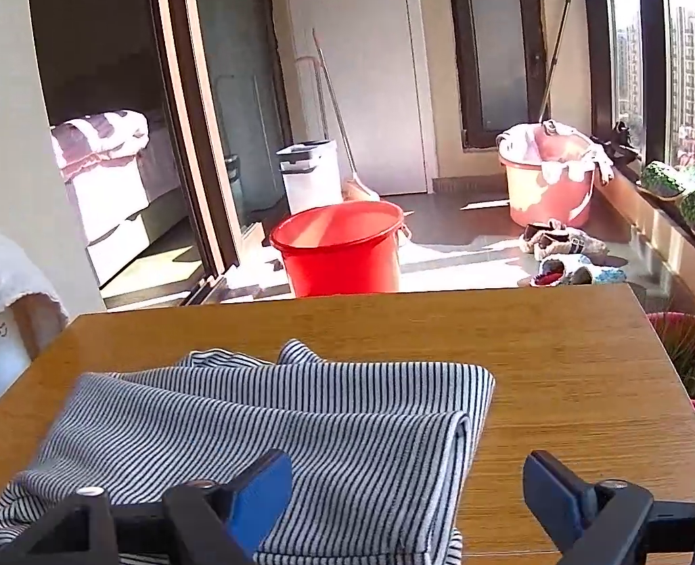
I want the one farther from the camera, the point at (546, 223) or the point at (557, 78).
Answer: the point at (557, 78)
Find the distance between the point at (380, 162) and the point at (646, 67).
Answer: approximately 1.34m
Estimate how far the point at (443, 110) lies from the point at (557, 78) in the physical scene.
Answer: approximately 0.59m
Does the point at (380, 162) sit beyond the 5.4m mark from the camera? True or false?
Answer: false
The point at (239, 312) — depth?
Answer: approximately 0.47m
